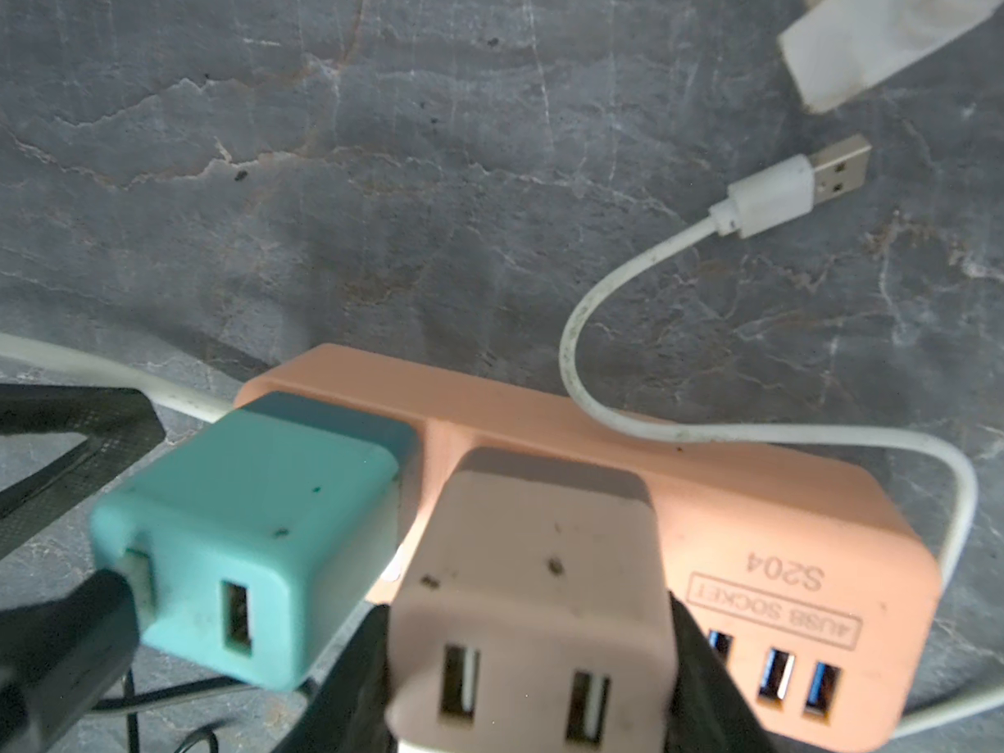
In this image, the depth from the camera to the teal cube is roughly 3 inches.
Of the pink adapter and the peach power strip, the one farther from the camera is the peach power strip.
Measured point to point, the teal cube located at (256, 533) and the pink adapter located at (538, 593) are 2 inches apart.
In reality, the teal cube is 2 inches wide.
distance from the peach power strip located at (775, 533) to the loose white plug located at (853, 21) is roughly 3 inches
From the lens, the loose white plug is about 3 inches away.
